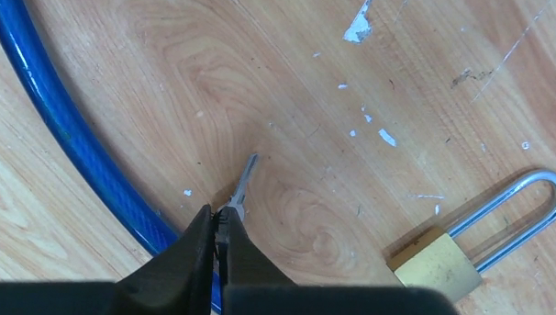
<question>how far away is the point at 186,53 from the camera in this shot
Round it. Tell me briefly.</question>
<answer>14cm.</answer>
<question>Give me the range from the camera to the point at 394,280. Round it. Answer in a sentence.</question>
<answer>It's 17cm away.</answer>
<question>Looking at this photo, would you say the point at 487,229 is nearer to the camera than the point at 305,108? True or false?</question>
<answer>False</answer>
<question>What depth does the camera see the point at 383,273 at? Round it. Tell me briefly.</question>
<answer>Around 17cm.</answer>
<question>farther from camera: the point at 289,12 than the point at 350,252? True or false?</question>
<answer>False</answer>
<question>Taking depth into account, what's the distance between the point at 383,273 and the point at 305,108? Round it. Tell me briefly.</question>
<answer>roughly 8cm</answer>
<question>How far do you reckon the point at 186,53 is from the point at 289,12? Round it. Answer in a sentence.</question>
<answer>The distance is about 4cm.</answer>
